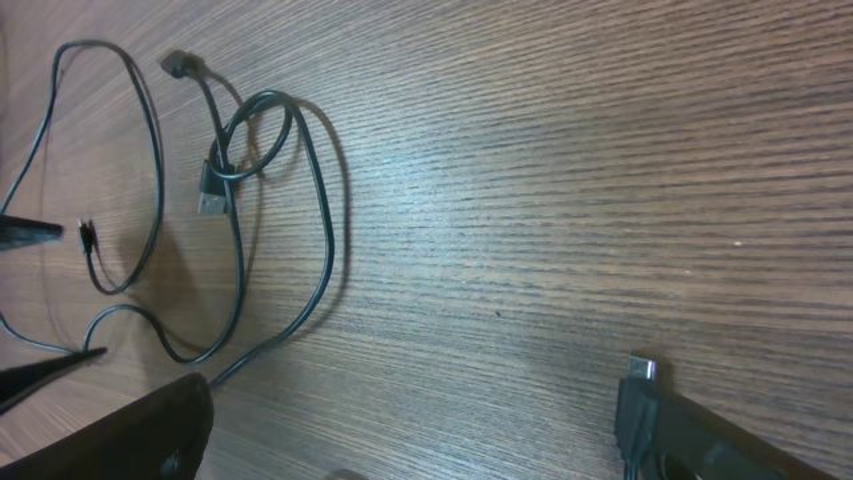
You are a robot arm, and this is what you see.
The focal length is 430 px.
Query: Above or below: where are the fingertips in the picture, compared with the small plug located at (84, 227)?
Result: below
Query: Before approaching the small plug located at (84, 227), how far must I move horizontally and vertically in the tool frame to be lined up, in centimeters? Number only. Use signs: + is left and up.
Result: (+26.8, -6.1)
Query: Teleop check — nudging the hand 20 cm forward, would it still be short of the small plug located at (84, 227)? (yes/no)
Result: yes
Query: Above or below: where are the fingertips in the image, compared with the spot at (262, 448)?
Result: above
